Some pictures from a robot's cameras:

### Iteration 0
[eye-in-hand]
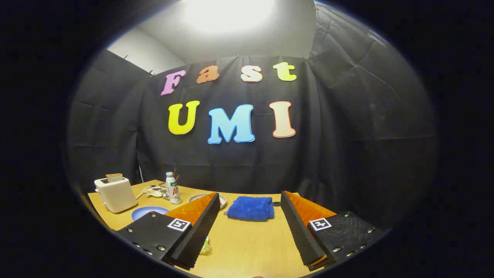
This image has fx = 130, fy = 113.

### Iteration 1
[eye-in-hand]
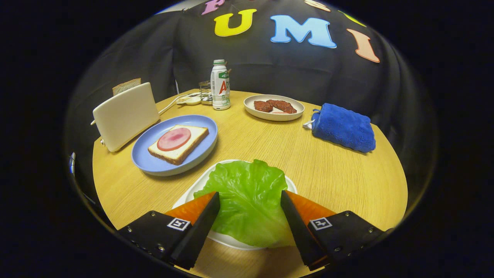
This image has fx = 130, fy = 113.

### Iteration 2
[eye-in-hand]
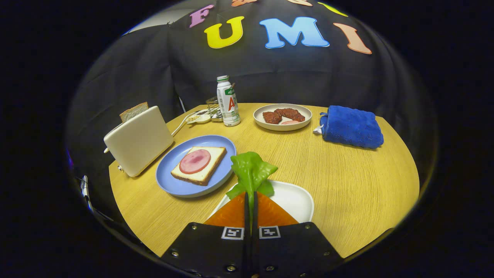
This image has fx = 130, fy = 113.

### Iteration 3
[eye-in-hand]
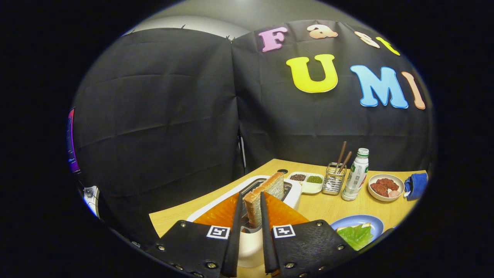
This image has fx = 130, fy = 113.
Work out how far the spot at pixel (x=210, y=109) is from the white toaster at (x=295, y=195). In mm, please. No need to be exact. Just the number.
820
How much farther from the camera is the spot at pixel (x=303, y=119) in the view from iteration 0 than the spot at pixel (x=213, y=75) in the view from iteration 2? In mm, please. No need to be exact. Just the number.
129
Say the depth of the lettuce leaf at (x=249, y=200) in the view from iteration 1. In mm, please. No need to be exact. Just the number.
137
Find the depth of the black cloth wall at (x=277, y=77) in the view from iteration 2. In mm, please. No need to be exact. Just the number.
591
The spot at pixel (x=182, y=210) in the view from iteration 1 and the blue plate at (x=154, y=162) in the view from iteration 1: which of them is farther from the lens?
blue plate at (x=154, y=162) in the view from iteration 1
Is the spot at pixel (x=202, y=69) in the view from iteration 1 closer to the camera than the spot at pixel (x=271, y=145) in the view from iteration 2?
no
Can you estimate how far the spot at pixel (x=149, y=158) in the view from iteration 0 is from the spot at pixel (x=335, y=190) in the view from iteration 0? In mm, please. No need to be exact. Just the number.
1567
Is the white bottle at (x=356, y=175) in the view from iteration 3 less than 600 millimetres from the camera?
yes
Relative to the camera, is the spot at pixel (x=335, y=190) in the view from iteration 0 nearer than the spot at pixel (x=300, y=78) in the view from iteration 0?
yes
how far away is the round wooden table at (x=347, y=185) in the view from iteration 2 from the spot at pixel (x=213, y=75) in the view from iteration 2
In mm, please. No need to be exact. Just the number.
944
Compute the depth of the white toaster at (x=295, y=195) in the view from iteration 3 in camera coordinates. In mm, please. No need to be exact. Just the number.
179
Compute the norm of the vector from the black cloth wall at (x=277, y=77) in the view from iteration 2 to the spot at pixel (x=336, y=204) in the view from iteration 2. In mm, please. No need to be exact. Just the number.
692
